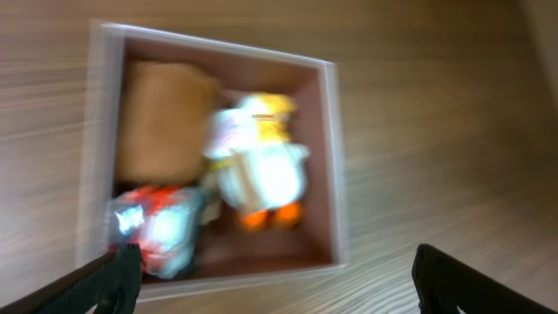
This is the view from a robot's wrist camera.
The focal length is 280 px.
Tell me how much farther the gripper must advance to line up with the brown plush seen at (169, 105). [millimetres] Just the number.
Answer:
137
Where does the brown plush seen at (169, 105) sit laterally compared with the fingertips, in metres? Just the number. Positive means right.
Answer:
-0.082
